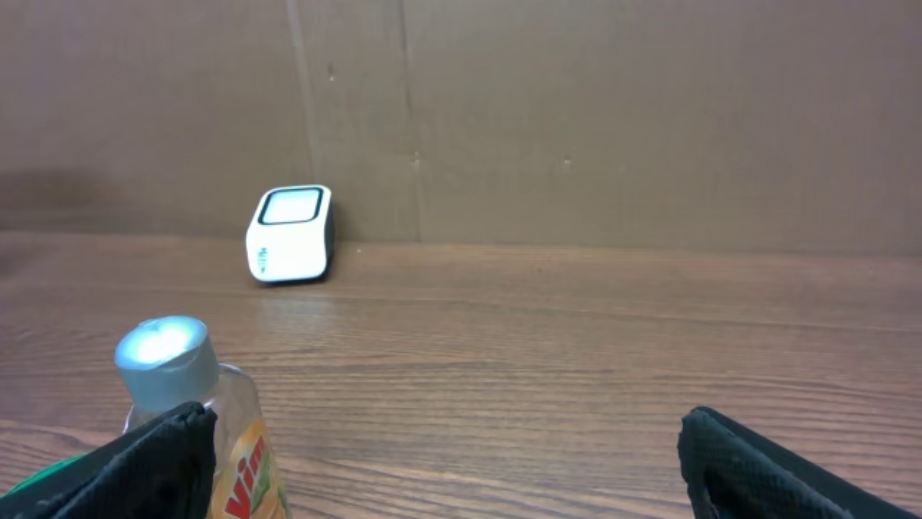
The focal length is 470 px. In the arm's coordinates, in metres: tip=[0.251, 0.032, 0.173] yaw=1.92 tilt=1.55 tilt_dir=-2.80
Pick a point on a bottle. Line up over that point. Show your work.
Bottle: pixel (175, 374)
Where the gripper would land: below the image
Error right in the image ≈ -0.104 m
Error up in the image ≈ 0.065 m
Image right, in the arm's axes = (cos(yaw), sin(yaw)) = (cos(1.92), sin(1.92)) = (-0.342, 0.940)
Image up, in the arm's axes = (-sin(yaw), cos(yaw)) = (-0.940, -0.342)
Move = error right × image right + error up × image up = -0.104 × (-0.342, 0.940) + 0.065 × (-0.940, -0.342) = (-0.026, -0.120) m
Goal = tip + move = (0.251, 0.032) + (-0.026, -0.120) = (0.225, -0.088) m
Length of the move = √((-0.026)² + (-0.120)²) = 0.123 m
Already lined up (within 0.02 m)? 0.123 ≥ 0.02, so no
